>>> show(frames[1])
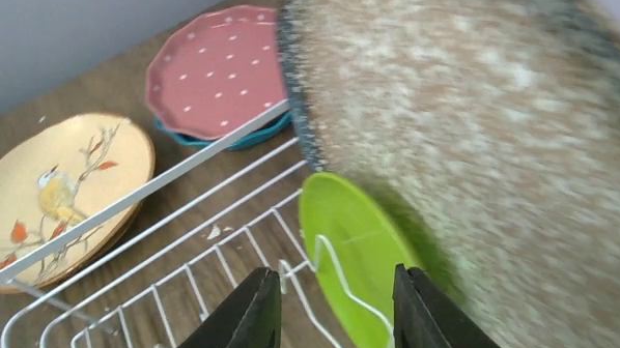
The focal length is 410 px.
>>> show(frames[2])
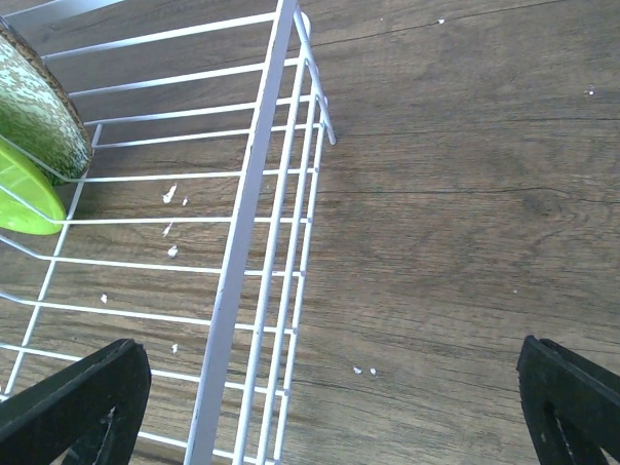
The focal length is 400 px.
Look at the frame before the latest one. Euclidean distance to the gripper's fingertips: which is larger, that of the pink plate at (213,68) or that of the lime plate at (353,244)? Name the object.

The pink plate.

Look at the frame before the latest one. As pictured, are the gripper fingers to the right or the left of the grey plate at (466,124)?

Left.

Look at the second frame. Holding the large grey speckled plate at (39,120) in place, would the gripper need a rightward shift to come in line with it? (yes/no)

No.

